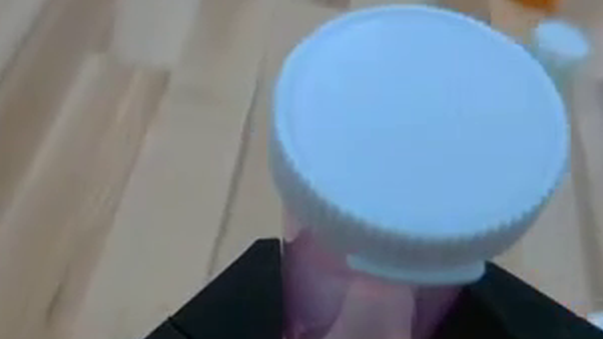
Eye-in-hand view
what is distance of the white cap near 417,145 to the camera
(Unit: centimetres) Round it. 5
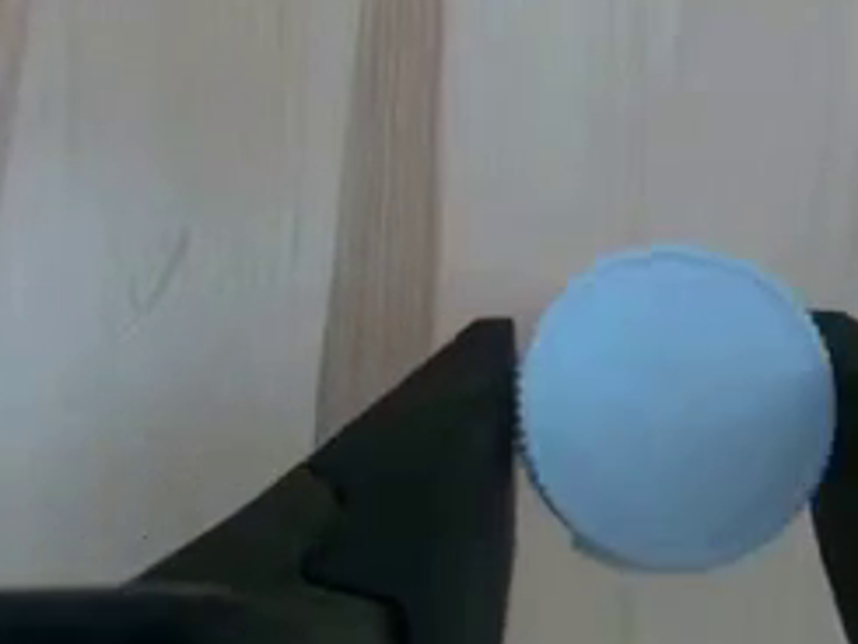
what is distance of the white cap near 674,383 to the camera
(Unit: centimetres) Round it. 9
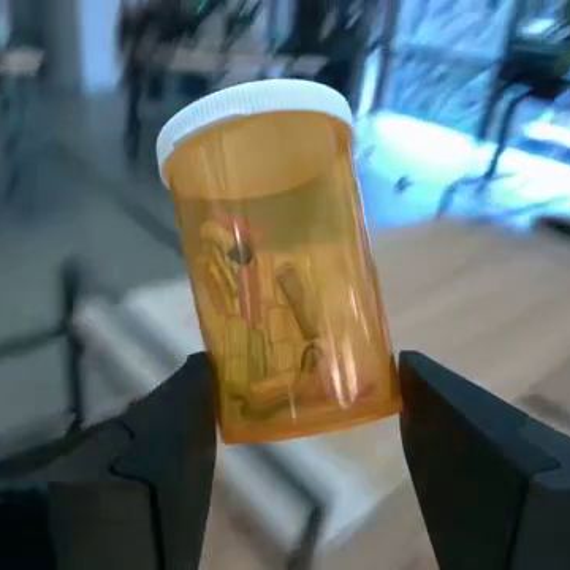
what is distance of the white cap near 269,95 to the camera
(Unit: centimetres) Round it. 10
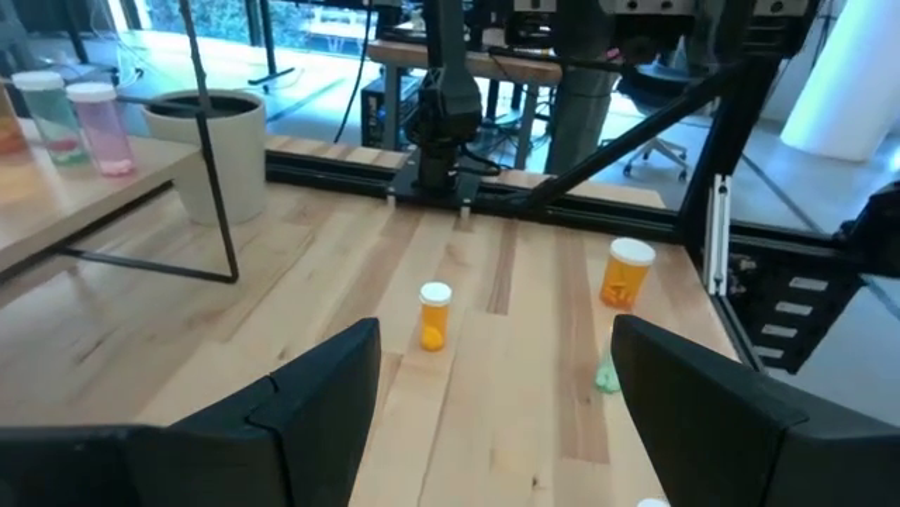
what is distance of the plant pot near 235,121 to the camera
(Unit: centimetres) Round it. 51
